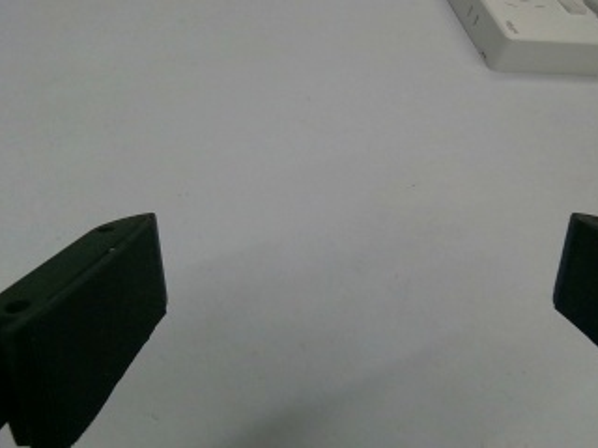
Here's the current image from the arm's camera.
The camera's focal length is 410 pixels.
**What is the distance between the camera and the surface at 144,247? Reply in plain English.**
The camera is 8.5 centimetres from the surface at 144,247.

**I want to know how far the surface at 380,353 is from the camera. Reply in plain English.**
14.8 centimetres from the camera.

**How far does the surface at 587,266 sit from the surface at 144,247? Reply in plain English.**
Roughly 9.3 centimetres in a straight line.

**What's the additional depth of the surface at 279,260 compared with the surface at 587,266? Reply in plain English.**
The surface at 279,260 is farther by 8.6 centimetres.

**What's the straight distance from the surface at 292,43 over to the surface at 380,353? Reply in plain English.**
Somewhere around 19.9 centimetres.

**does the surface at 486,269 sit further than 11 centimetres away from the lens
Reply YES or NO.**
YES.

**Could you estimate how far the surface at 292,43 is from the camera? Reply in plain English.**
25.8 centimetres or so.

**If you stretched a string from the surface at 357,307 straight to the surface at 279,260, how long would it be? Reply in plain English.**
Around 3.7 centimetres, point to point.

